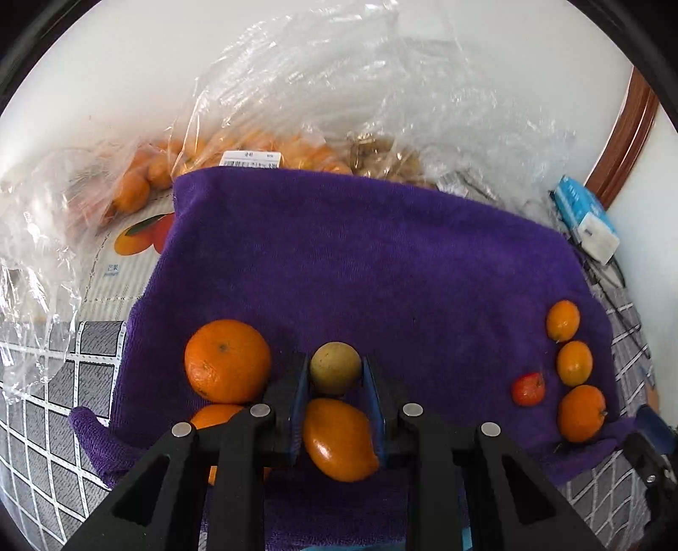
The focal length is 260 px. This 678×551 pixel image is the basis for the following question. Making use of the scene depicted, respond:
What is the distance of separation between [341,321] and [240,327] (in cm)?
5.8

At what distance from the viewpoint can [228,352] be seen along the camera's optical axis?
0.334 feet

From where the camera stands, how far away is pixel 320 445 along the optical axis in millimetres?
90

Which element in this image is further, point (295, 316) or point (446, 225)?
point (446, 225)

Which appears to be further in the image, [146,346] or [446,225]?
[446,225]

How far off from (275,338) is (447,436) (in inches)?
3.97

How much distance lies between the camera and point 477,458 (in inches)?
2.20

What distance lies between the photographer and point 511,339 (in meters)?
0.151

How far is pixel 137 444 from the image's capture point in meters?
0.074

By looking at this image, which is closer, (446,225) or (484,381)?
(484,381)

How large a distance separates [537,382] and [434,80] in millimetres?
281

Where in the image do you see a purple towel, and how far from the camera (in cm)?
(360, 263), 17.1 cm

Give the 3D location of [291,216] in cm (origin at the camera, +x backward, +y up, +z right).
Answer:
(-17.3, 5.4, -3.0)

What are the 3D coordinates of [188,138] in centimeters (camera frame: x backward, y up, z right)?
(-17.9, 14.2, -13.4)

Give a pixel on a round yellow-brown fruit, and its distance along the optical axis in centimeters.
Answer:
(336, 368), 10.6 centimeters

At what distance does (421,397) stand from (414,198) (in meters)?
0.135

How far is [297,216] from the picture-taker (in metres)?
0.174

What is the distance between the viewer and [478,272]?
0.180m

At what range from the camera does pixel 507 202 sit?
0.681ft
